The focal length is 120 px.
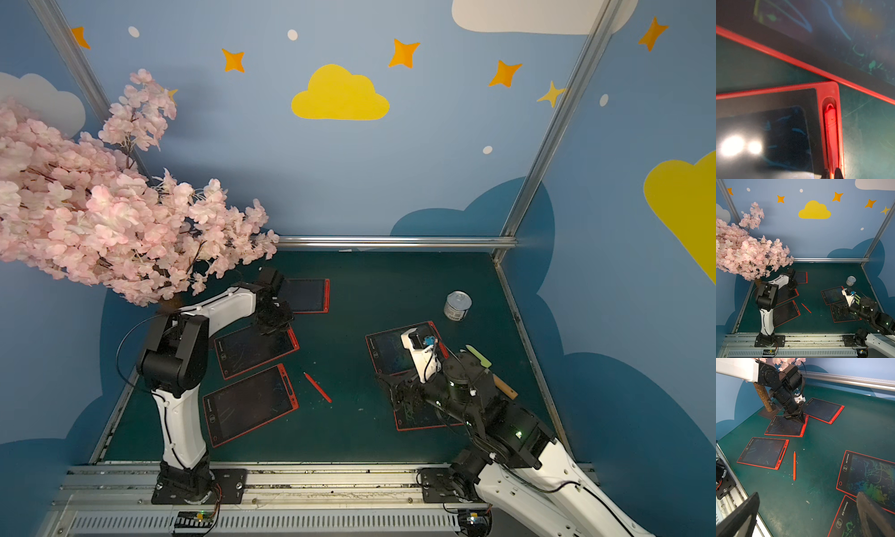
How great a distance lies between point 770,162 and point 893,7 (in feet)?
0.41

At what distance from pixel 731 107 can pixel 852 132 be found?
0.264 ft

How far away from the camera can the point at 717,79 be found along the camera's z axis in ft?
0.26

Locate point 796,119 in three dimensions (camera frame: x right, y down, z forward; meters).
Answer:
(-0.005, 0.019, 0.083)

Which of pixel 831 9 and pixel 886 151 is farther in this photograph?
pixel 886 151

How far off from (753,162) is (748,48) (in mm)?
66

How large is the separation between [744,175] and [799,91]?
65 millimetres

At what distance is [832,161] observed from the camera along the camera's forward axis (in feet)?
0.28

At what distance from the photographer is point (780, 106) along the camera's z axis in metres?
0.08

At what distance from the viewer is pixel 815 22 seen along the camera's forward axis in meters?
0.07

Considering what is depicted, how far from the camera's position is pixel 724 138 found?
83 mm

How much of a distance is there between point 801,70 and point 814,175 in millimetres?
76

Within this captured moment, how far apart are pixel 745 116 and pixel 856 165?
9.3 centimetres

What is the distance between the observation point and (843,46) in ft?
0.25

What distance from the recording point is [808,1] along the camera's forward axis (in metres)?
0.07

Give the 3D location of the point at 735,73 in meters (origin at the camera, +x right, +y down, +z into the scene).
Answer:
(-0.036, -0.008, 0.077)

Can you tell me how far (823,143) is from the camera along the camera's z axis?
0.09 metres

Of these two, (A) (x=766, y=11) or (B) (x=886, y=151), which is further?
(B) (x=886, y=151)

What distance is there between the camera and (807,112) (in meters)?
0.08

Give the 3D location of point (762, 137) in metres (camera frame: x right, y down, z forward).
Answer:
(-0.026, 0.029, 0.084)
